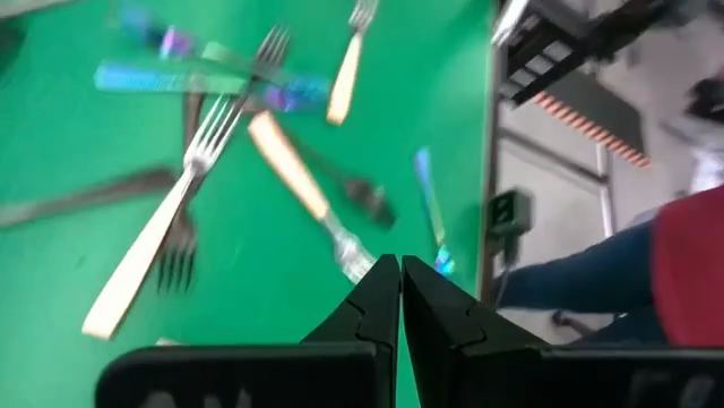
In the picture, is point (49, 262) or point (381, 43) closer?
point (49, 262)

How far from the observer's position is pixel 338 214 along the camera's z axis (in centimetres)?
36.7

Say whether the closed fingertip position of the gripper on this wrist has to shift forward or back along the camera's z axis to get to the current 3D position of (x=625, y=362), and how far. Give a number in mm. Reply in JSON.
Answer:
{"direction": "back", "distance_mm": 74}

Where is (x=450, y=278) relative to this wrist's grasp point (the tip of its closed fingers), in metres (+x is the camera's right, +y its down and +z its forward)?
(0.083, 0.058, 0.292)

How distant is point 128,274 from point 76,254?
4.0 centimetres

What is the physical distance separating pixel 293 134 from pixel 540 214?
1.81 meters

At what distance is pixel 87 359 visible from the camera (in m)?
0.25

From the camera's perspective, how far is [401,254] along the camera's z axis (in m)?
0.38

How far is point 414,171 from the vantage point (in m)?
0.42

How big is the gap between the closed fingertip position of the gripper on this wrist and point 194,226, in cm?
25.1

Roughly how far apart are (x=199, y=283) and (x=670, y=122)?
11.856 ft

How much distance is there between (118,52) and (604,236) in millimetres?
2422

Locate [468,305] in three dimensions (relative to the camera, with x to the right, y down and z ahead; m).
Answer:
(0.020, 0.019, 0.072)

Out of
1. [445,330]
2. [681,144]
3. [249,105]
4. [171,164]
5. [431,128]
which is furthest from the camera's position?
[681,144]

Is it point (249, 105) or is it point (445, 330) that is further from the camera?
point (249, 105)

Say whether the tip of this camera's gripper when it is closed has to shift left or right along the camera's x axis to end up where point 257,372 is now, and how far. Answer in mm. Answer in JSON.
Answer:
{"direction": "left", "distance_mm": 21}

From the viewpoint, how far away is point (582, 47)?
68.5cm

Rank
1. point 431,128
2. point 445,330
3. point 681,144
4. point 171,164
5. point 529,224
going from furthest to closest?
point 681,144, point 431,128, point 529,224, point 171,164, point 445,330

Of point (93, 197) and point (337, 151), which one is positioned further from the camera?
point (337, 151)

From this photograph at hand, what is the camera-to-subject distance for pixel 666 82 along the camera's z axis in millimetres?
2982

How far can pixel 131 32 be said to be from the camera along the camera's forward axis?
0.33m

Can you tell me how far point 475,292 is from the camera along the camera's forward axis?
1.343 feet

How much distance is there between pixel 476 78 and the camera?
52.3 centimetres

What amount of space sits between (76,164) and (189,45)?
15.2 centimetres

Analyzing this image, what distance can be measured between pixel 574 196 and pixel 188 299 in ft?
7.30

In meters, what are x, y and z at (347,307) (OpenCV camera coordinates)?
(-0.004, 0.020, 0.072)

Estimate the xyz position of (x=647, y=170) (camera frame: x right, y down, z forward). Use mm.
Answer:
(1961, -258, 2523)
